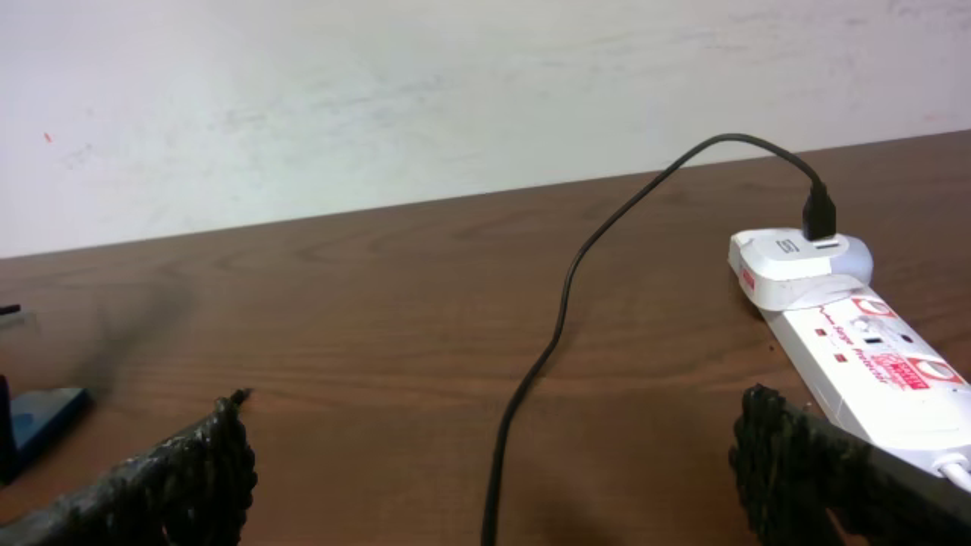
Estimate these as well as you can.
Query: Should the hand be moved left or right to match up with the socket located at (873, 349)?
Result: Right
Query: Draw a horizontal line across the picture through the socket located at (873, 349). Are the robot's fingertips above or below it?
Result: Below
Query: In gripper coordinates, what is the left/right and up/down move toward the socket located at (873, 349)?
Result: Right 0.217 m, down 0.081 m
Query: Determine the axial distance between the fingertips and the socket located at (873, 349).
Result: ~0.158 m
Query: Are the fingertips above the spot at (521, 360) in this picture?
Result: No
